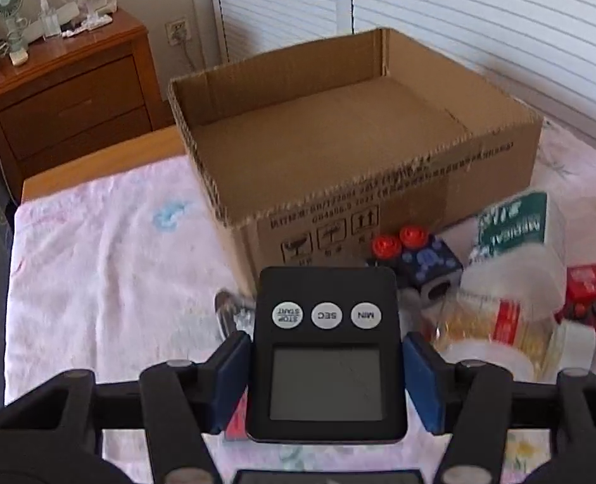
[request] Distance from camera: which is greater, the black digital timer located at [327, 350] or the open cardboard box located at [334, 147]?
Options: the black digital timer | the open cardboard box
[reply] the open cardboard box
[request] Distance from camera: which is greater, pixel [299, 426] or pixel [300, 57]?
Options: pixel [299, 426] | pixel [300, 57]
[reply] pixel [300, 57]
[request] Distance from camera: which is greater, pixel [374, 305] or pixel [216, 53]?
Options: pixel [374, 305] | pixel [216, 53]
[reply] pixel [216, 53]
